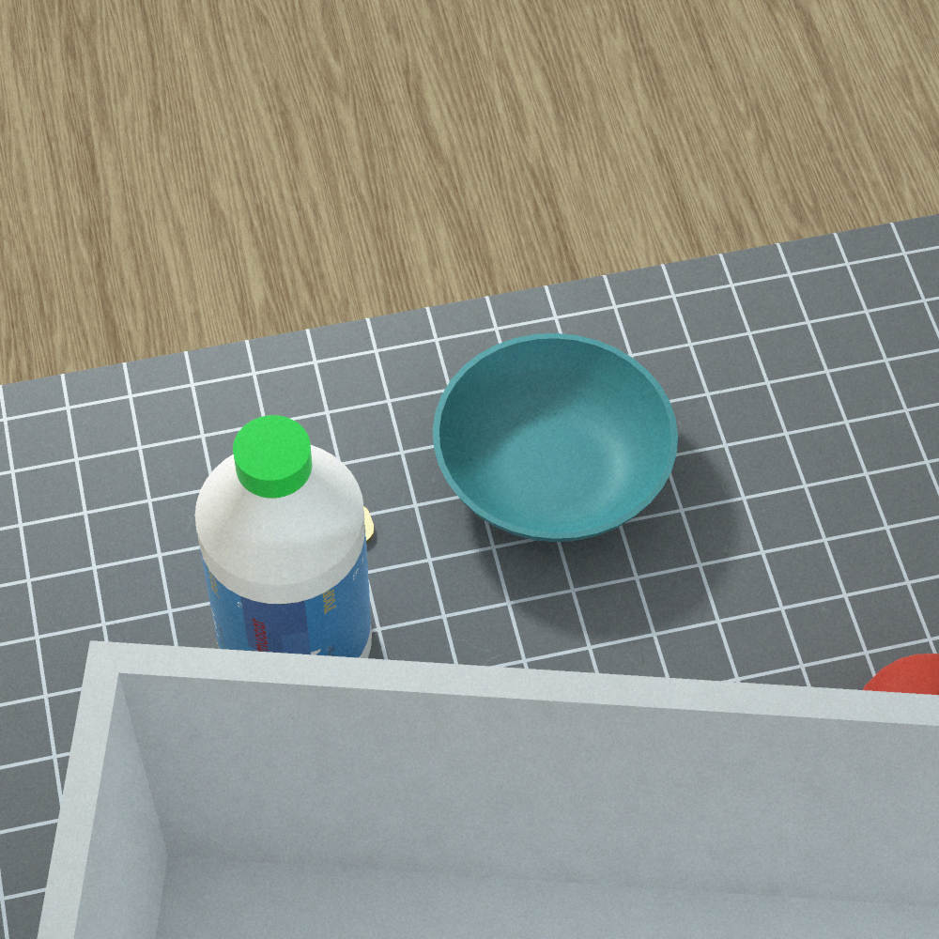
Prompt: Depth of the bowl at (555, 437) from the viewer in inches?
Response: about 41.8 inches

Prompt: From where this photo was taken, how far away is point (362, 892) in inches?
Response: about 37.1 inches

Prompt: Estimate, in the real 3D scene, the distance from the bottle at (284, 546) to point (333, 329). Measure in inches.
Response: about 9.0 inches

Prompt: Tell me the distance from the camera to the bottle at (284, 546). Measure in inches.
Response: about 35.1 inches

Prompt: Taking depth into account, what's the distance between the bowl at (555, 437) and point (588, 385) in inches?
Response: about 1.1 inches

Prompt: What's the z-distance of point (588, 385) from the camera in inches?
Response: about 42.0 inches

